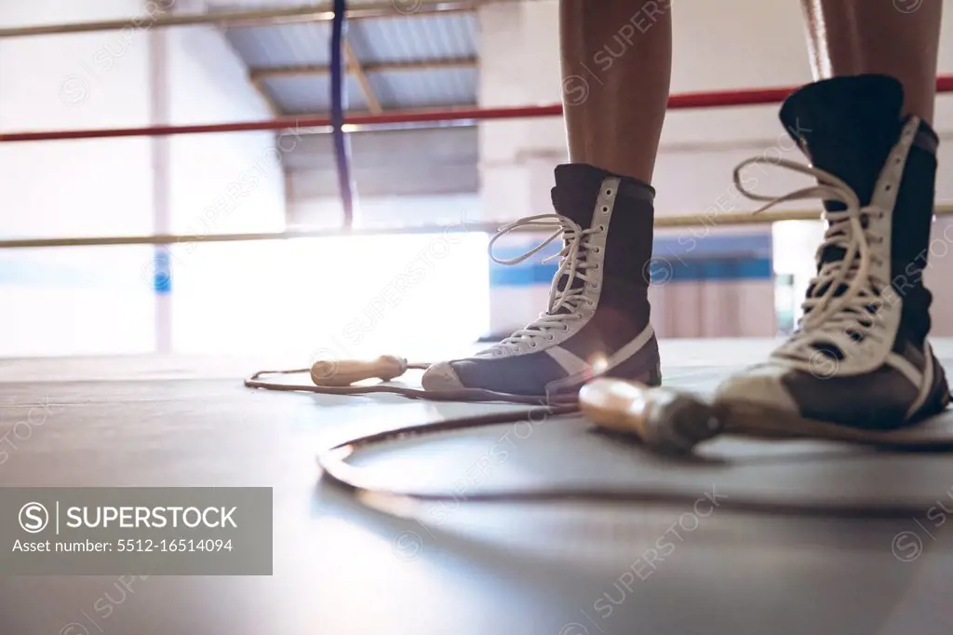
Need the closer of the black boxing boot at <579, 298> and the wooden jump rope handle at <649, 413> to the camera.
The wooden jump rope handle.

The spot at pixel <488, 381>: how much farther than the boot tongue at <845, 136>?
Approximately 0.206m.

Estimate the distance from the camera to the spot at pixel <850, 94>.
Approximately 0.709m.

Please compute the straight-line distance between the wooden jump rope handle at <649, 413> and the black boxing boot at <579, 298>.
Approximately 0.264m.

Which is farther from the spot the photo was taken from, the spot at pixel <554, 376> or the spot at pixel <917, 25>?
The spot at pixel <554, 376>.

What's the length of the vector from the spot at pixel <554, 376> to the boot tongue at <845, 136>?
Approximately 0.353m.

Next, the distance between the spot at pixel <917, 25> and the spot at pixel <488, 381>.
Approximately 0.517m.

